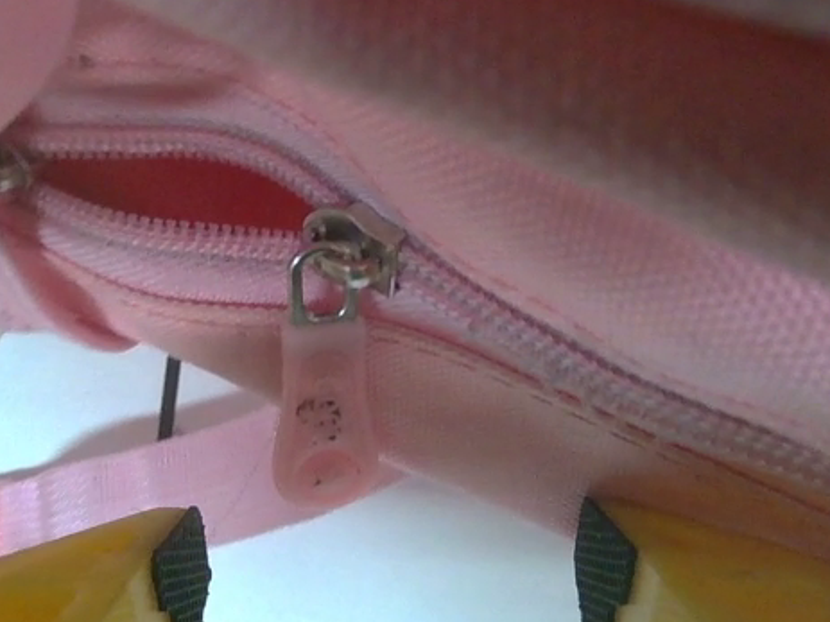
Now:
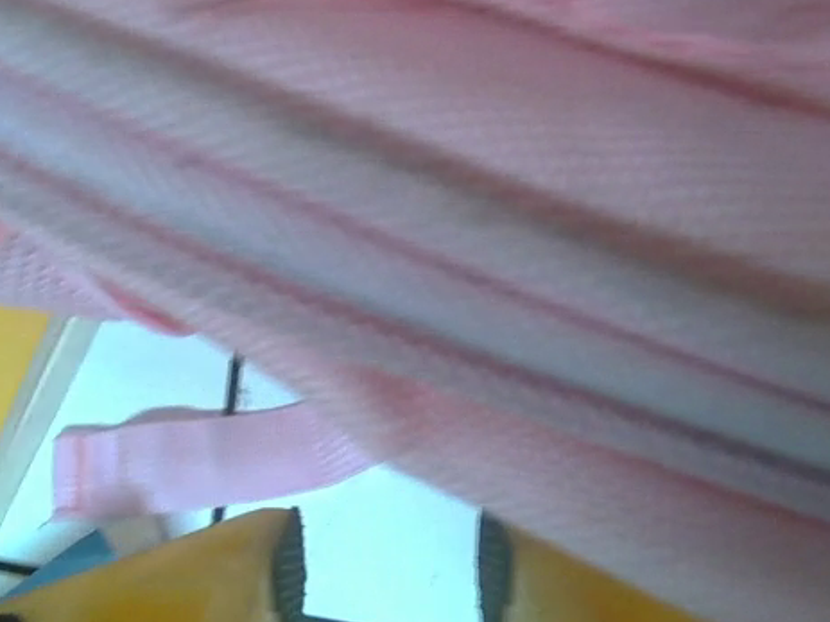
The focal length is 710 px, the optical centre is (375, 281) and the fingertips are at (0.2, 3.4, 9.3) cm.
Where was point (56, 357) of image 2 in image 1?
out of view
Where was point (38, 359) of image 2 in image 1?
out of view
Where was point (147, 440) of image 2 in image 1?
[76, 483]
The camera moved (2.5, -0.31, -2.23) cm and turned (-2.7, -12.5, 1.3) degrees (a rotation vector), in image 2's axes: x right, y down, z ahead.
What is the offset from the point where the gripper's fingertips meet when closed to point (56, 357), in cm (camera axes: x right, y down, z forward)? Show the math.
Same point in image 1: out of view, so can't triangulate
Depth by eye ≈ 21.6 cm
Right of the camera = (x - centre x) * depth / focal length = (56 - 375) * 21.6 / 710 = -9.7 cm
Down from the camera = (y - centre y) * depth / focal length = (357 - 281) * 21.6 / 710 = 2.3 cm
Offset = (right, down, depth) - fingertips = (-9.7, 2.3, 21.6) - (0.2, 3.4, 9.3) = (-9.9, -1.1, 12.3) cm
If I closed now, would that point be between the fingertips? no
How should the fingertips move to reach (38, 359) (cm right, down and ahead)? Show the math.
Same point in image 1: out of view, so can't triangulate
Depth by eye ≈ 21.3 cm
Right of the camera = (x - centre x) * depth / focal length = (38 - 375) * 21.3 / 710 = -10.1 cm
Down from the camera = (y - centre y) * depth / focal length = (359 - 281) * 21.3 / 710 = 2.3 cm
Offset = (right, down, depth) - fingertips = (-10.1, 2.3, 21.3) - (0.2, 3.4, 9.3) = (-10.3, -1.1, 12.0) cm
If I closed now, would that point be between the fingertips? no
